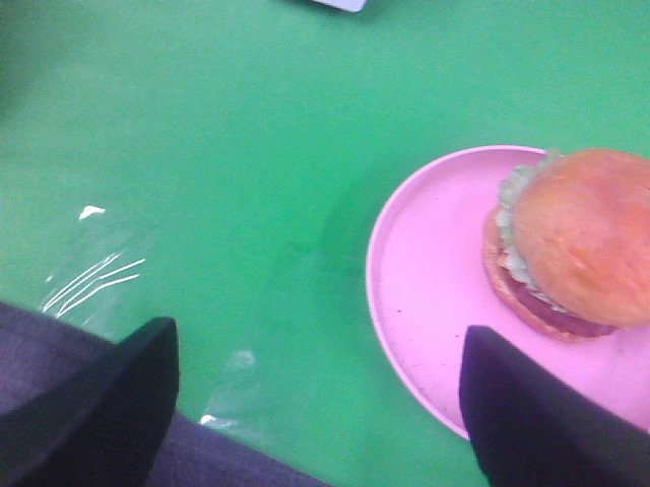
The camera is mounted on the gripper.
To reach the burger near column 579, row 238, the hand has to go right.
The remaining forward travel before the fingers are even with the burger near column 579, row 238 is 130 millimeters.
